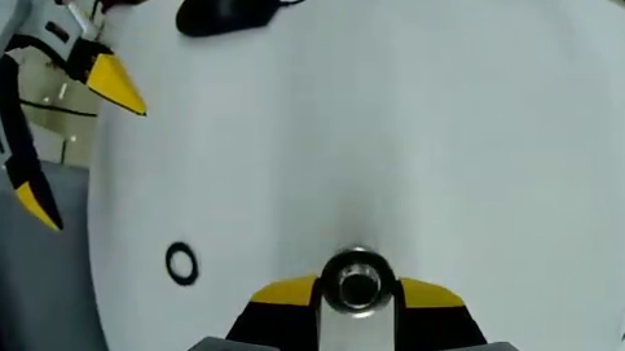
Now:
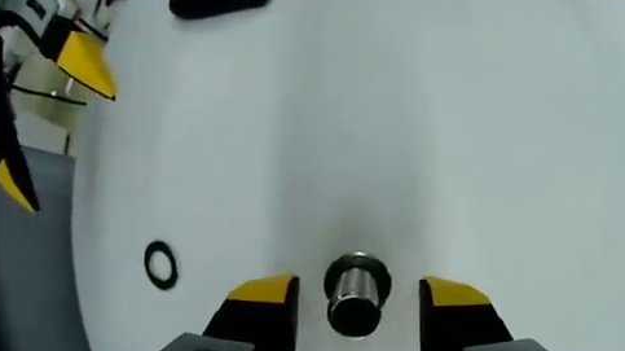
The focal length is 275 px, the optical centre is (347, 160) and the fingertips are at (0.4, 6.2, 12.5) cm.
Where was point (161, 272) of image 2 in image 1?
[182, 270]
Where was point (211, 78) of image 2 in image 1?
[222, 95]
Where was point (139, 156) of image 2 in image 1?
[156, 165]
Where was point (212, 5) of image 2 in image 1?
[217, 25]
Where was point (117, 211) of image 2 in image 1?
[135, 216]
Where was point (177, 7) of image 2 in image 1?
[184, 25]
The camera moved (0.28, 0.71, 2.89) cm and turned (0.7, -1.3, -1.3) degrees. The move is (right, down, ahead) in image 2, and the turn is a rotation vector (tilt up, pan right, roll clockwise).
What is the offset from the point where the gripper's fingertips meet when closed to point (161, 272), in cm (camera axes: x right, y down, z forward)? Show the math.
In image 1: (182, 270)
Lens distortion: too large to triangulate
Estimated depth: about 15.1 cm
Right of the camera: about -13.3 cm
Down from the camera: about 8.0 cm
Offset = (right, down, depth) - fingertips = (-13.3, 8.0, 15.1) - (0.4, 6.2, 12.5) = (-13.7, 1.8, 2.6) cm
Between the fingers? no
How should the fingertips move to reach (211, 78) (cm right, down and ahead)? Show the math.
In image 1: (222, 95)
Lens distortion: too large to triangulate
Estimated depth: about 18.2 cm
Right of the camera: about -10.3 cm
Down from the camera: about -6.2 cm
Offset = (right, down, depth) - fingertips = (-10.3, -6.2, 18.2) - (0.4, 6.2, 12.5) = (-10.7, -12.4, 5.7) cm
Between the fingers? no
